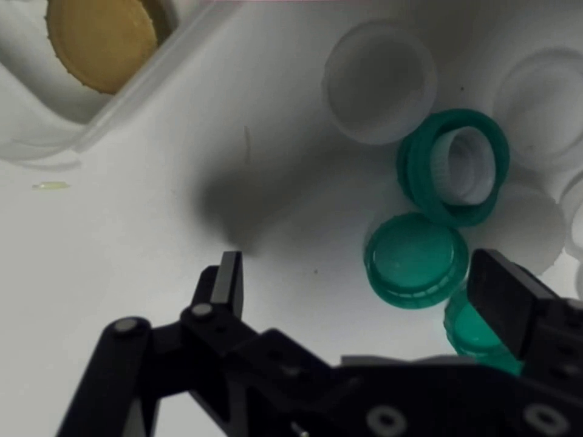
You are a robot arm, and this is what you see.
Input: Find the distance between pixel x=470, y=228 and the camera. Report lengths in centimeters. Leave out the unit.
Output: 16.9
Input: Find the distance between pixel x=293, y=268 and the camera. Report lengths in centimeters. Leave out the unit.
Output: 17.7
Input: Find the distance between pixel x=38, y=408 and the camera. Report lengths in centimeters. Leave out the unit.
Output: 19.2
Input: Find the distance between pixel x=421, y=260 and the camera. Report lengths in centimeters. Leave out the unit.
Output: 17.4
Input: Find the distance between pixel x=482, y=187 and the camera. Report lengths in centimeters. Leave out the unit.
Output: 15.3
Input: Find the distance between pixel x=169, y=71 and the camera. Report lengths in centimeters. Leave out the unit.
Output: 14.9
